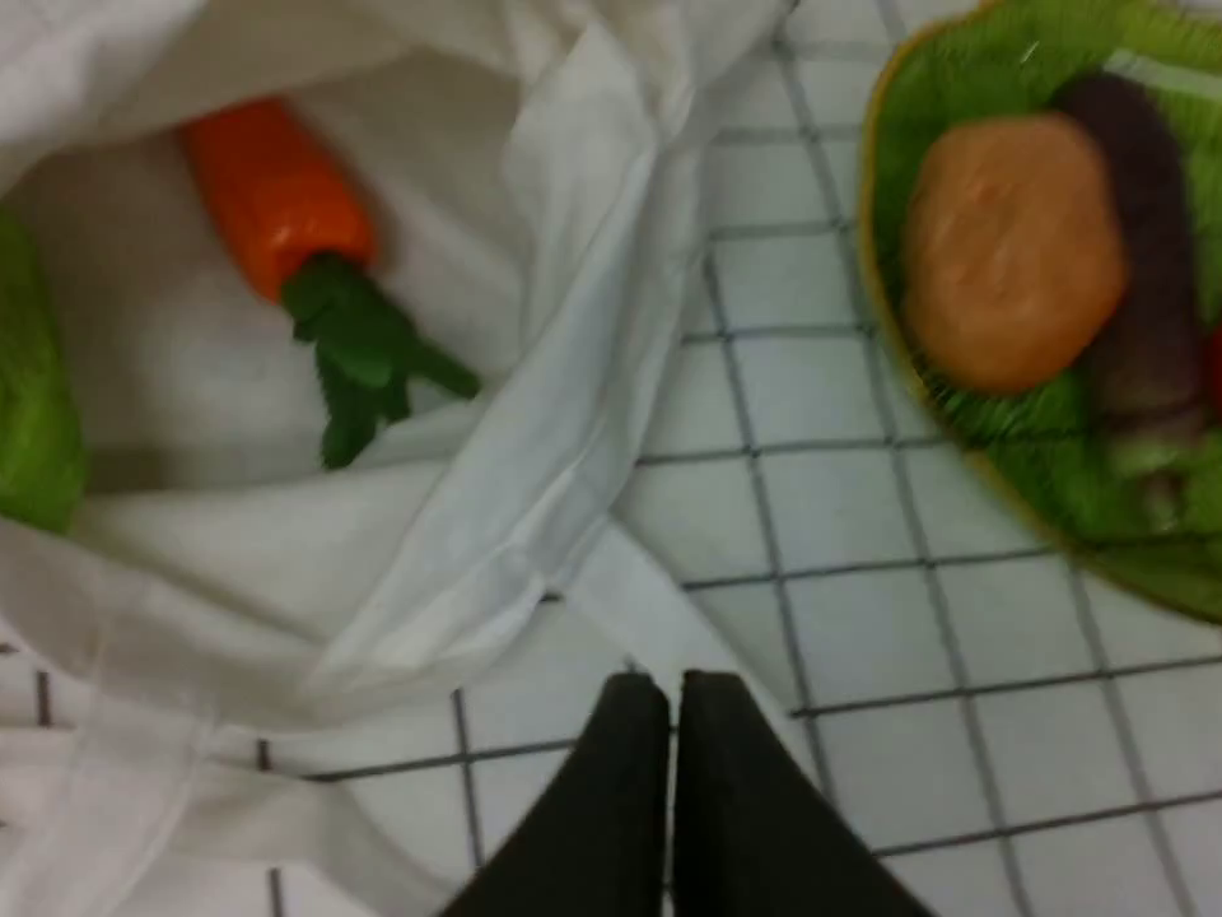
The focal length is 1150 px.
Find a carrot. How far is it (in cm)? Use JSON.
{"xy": [283, 201], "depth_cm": 30.9}
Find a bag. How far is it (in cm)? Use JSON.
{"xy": [266, 596], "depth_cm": 27.9}
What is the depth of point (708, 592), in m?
0.32
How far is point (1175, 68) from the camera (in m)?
0.43
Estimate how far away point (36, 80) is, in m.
0.20
